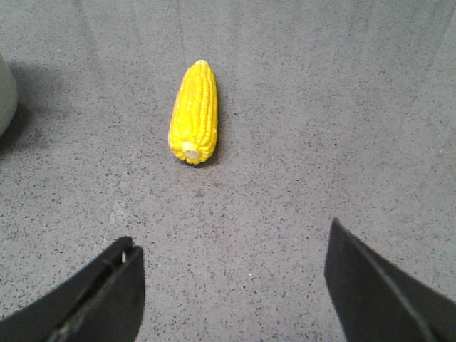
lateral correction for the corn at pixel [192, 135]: Left
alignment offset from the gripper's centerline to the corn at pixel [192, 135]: 0.039 m left and 0.029 m down
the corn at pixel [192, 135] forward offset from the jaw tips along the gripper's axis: 0.245 m
